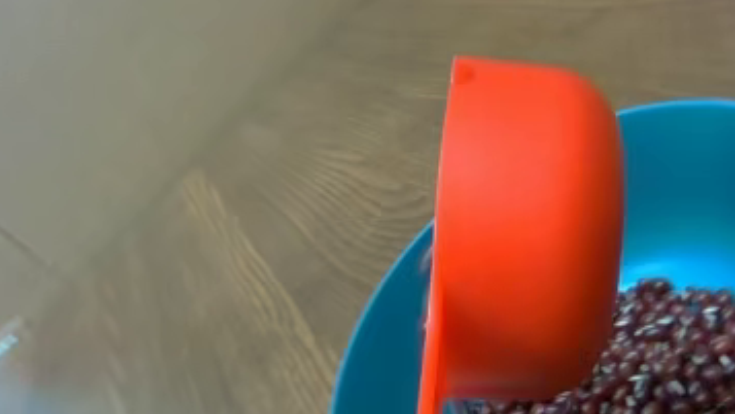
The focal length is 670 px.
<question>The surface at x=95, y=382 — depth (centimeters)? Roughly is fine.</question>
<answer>Somewhere near 64cm.</answer>
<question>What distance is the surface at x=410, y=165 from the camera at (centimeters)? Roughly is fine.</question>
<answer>It's roughly 54cm from the lens.</answer>
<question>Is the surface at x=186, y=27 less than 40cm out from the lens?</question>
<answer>No</answer>
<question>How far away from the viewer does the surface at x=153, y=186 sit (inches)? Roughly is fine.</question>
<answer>It's about 38in away.</answer>
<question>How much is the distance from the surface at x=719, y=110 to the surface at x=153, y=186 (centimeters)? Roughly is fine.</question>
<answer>86cm</answer>
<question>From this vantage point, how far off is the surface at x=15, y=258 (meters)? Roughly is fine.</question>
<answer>I'd say 0.92m.</answer>
